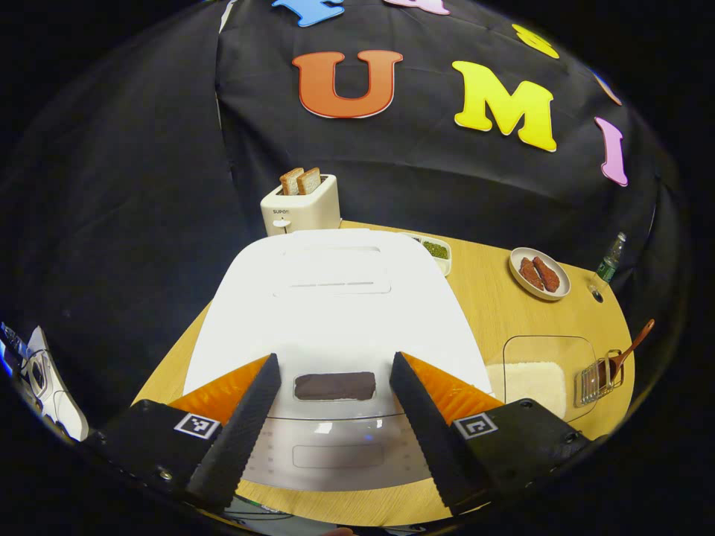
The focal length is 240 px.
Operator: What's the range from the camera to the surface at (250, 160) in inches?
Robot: It's 23.7 inches away.
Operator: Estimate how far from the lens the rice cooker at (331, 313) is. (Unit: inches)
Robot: Close to 7.3 inches.
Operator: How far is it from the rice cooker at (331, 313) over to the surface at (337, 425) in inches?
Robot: Estimated: 3.9 inches.
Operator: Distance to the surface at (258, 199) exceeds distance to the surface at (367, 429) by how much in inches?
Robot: Depth difference is 22.5 inches.
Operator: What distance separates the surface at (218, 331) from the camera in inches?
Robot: Estimated at 6.4 inches.
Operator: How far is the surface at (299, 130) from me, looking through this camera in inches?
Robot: Roughly 20.8 inches from the viewpoint.
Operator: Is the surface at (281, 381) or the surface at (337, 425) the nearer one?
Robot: The nearer one is the surface at (337, 425).
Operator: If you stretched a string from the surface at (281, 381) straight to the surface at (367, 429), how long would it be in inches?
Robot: Around 2.7 inches, point to point.
